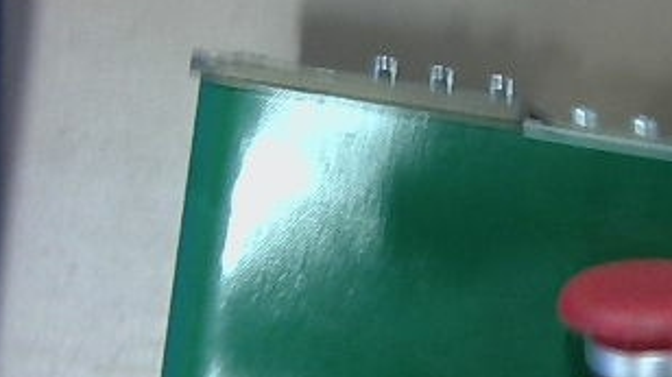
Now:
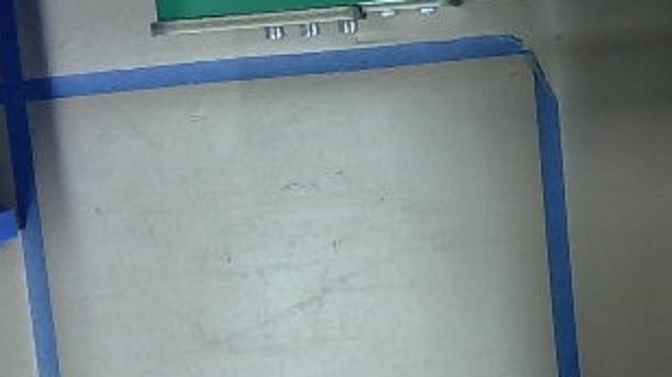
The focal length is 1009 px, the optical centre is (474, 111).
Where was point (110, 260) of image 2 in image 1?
out of view
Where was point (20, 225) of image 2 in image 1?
out of view
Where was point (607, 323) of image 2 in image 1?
out of view
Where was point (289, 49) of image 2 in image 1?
out of view
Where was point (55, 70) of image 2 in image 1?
out of view
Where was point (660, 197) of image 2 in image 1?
out of view
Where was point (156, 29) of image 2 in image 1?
out of view
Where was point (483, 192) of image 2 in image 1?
out of view
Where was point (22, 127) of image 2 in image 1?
out of view
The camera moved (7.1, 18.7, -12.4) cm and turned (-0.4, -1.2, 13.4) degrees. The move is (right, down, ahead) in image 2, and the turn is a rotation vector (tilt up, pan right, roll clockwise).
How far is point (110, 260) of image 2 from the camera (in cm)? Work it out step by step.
In image 1: out of view, so can't triangulate
Estimated depth: about 46.2 cm
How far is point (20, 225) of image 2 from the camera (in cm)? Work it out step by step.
In image 1: out of view, so can't triangulate
Estimated depth: about 46.1 cm
